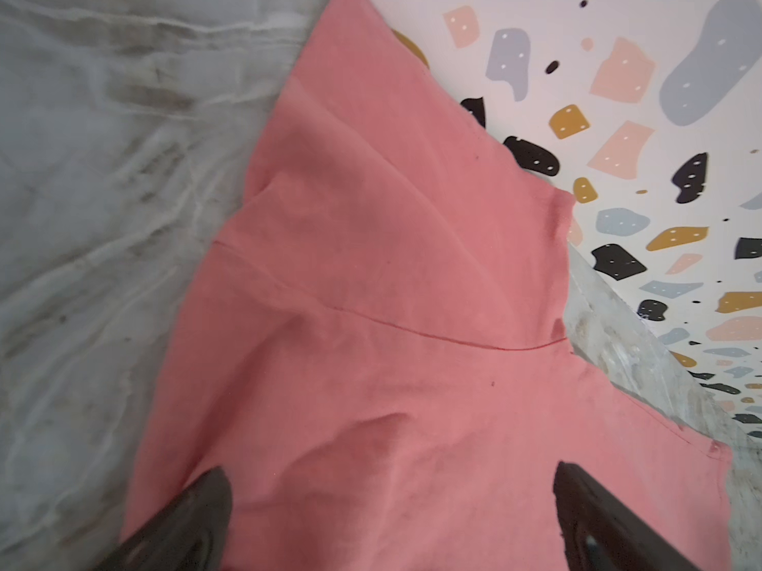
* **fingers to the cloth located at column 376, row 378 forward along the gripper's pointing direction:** 4.8cm
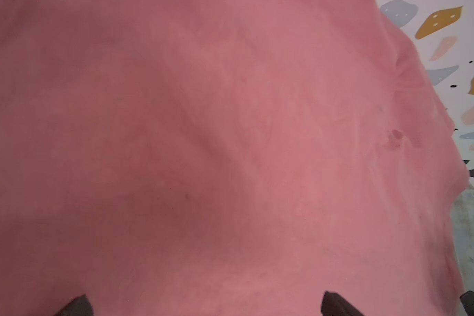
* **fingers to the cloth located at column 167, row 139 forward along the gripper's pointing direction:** 6.9cm
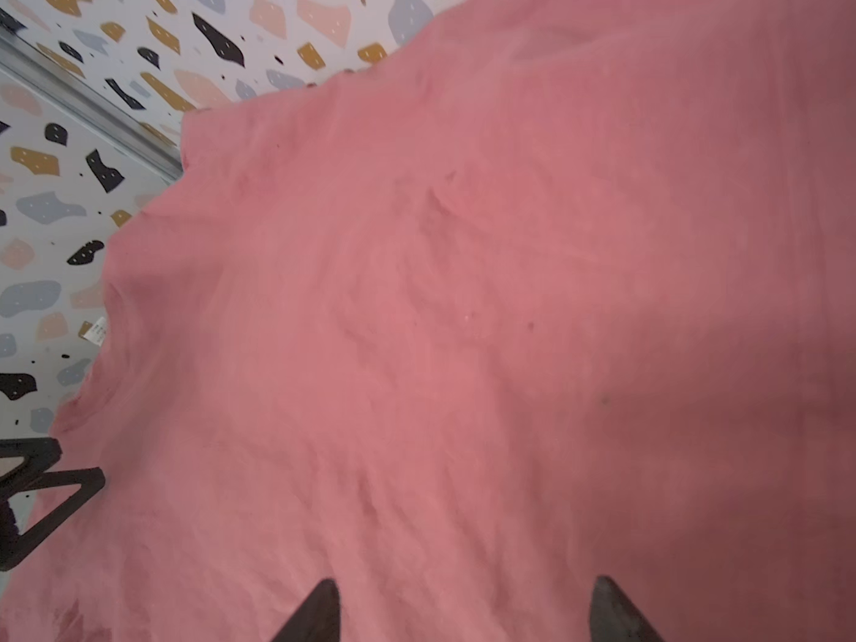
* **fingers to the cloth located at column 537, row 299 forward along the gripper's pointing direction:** 9.7cm
